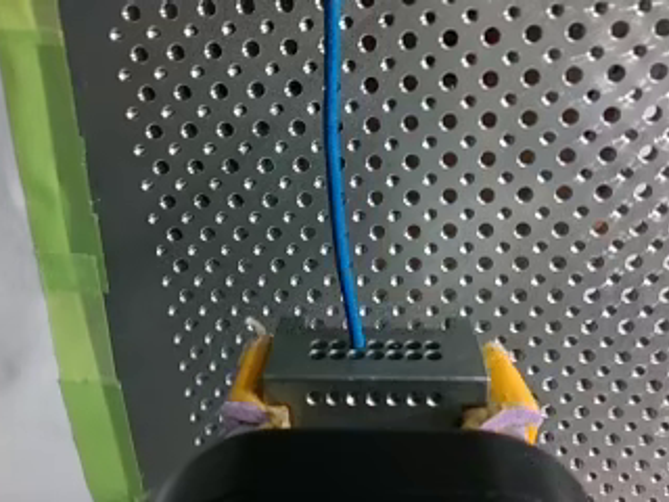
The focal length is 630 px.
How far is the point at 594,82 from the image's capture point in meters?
0.308

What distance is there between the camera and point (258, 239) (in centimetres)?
36.9

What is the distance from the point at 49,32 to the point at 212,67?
8.8 centimetres

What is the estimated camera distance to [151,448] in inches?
17.52

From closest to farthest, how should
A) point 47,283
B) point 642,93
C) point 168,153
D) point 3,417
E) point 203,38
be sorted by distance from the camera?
point 642,93 < point 203,38 < point 168,153 < point 47,283 < point 3,417

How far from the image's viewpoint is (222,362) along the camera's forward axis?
407 millimetres

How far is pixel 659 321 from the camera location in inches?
13.75

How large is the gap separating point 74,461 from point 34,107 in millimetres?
253

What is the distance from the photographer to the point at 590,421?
382 mm

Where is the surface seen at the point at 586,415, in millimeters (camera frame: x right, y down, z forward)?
(156, 102, 382)

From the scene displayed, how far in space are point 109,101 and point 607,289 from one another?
29.3 cm

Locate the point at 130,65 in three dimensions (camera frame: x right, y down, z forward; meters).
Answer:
(-0.107, -0.097, 0.342)

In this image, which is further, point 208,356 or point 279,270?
point 208,356

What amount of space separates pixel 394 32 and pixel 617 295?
18.9cm

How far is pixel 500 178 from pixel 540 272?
0.195 feet

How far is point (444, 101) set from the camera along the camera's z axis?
0.323 metres

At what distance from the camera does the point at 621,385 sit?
1.222 feet

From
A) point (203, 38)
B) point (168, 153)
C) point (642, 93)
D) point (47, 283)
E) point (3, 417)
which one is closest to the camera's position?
point (642, 93)

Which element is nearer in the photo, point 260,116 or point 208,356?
point 260,116

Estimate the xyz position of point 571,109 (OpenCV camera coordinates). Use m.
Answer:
(0.121, -0.072, 0.317)

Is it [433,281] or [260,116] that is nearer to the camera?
[260,116]

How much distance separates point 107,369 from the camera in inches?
16.68

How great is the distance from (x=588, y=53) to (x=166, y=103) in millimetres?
218
